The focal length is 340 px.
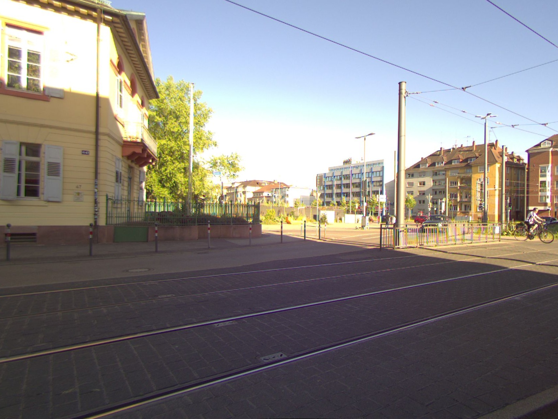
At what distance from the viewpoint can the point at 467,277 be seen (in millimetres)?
7223

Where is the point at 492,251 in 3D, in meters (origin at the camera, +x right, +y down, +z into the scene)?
(7.79, 1.47, 12.06)

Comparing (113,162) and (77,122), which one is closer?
(77,122)

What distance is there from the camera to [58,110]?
538 inches

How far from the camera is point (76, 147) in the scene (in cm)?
1397

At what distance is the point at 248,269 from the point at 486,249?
9793mm

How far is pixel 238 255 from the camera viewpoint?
11.1 m

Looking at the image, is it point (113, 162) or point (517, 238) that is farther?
point (517, 238)

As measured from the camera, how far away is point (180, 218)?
16.5 meters

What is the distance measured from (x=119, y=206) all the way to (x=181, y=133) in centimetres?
3757

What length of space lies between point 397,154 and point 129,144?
12341 mm

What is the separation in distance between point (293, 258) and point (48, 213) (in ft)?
32.8

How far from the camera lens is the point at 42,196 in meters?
13.5

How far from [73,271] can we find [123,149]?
9773 millimetres

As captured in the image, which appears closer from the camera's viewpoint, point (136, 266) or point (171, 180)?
point (136, 266)

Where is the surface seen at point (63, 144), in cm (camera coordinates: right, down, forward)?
(-825, -238, 1378)

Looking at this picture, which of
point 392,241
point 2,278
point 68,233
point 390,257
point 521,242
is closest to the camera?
point 2,278

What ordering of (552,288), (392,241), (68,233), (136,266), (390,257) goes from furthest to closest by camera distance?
(68,233) → (392,241) → (390,257) → (136,266) → (552,288)

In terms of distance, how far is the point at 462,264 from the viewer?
29.1ft

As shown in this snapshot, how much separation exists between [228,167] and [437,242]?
5056 cm

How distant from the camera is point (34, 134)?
43.7 ft

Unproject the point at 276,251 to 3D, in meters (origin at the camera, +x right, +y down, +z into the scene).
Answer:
(-0.09, 1.41, 11.93)

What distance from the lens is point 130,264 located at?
30.5 feet
